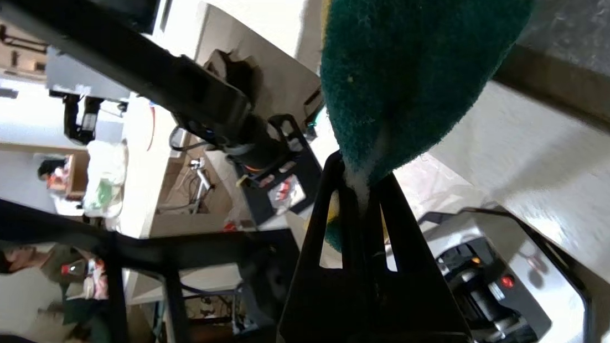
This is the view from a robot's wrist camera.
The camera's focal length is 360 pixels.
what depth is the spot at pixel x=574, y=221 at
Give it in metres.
0.299

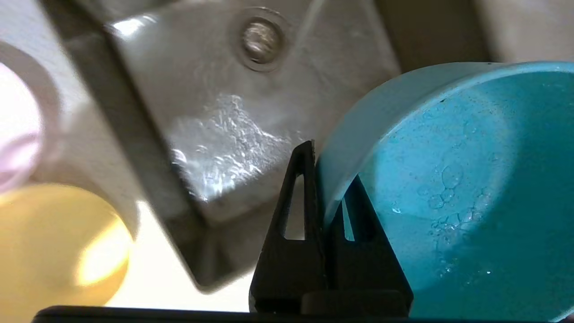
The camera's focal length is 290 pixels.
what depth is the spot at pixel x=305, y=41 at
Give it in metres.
0.580

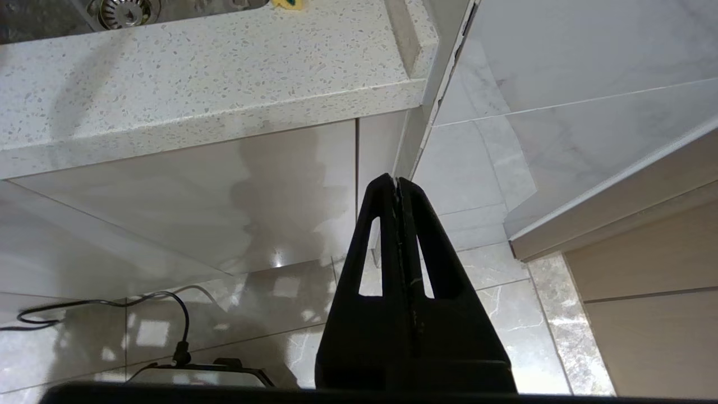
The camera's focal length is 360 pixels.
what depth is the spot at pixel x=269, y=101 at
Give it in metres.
0.286

